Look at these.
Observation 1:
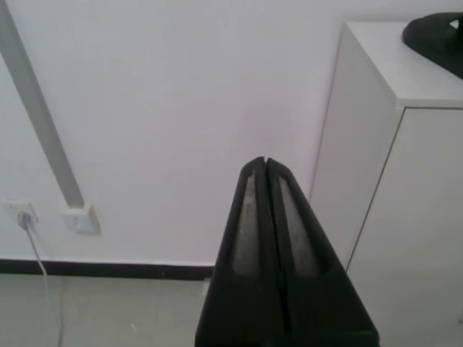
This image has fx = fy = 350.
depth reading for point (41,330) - 973 mm
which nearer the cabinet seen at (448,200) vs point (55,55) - The cabinet seen at (448,200)
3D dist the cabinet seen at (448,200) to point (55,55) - 683 mm
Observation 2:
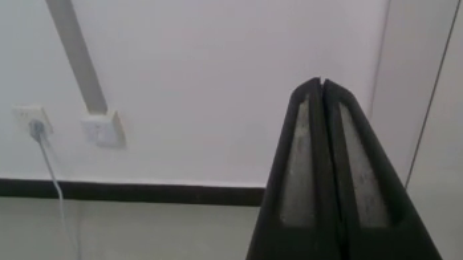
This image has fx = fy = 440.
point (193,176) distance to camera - 1119 mm
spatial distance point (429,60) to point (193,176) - 732 mm
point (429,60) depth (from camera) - 498 mm
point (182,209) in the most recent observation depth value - 1178 mm
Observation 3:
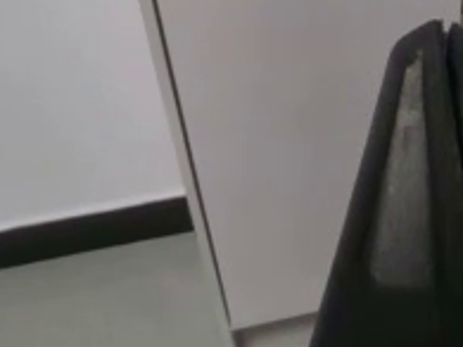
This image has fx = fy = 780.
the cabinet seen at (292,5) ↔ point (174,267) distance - 643 mm
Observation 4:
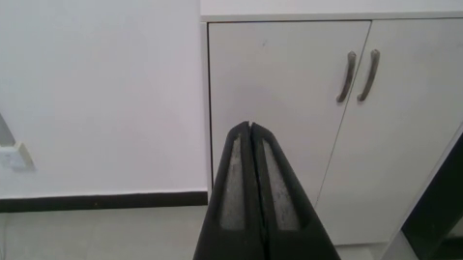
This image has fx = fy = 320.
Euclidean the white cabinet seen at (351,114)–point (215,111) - 254 mm
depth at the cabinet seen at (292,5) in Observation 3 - 601 mm
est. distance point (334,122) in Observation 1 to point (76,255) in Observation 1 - 842 mm
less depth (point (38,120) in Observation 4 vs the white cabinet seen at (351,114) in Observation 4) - The white cabinet seen at (351,114) in Observation 4
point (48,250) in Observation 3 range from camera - 1197 mm
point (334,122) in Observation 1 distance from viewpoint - 623 mm
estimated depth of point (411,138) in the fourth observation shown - 651 mm
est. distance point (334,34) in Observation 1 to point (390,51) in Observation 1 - 160 mm
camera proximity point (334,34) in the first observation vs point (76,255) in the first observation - Point (334,34) in the first observation
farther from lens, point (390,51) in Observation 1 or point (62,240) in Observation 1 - Point (62,240) in Observation 1
